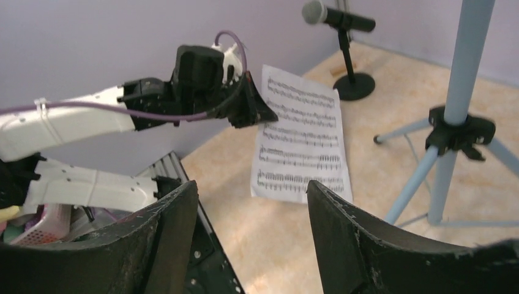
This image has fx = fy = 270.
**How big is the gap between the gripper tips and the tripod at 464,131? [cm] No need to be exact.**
Estimated at 23 cm.

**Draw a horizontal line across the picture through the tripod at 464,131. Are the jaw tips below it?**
Yes.

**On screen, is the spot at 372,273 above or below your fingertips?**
The spot at 372,273 appears below the fingertips in the image.

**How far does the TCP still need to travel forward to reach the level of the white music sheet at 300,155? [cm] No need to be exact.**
The white music sheet: 27 cm.

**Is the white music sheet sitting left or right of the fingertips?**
From what I can see, right.

